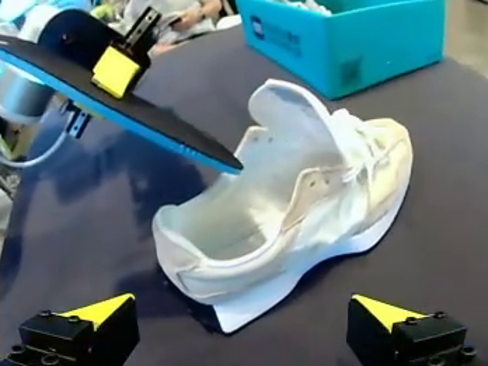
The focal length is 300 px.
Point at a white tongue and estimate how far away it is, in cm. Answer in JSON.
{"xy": [285, 108], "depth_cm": 20.6}
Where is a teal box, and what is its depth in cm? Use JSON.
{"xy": [384, 30], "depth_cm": 37.6}
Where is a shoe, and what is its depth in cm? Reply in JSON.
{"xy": [316, 195], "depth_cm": 20.6}
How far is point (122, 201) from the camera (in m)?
0.40
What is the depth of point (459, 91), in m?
0.39
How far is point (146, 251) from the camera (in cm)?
33.3
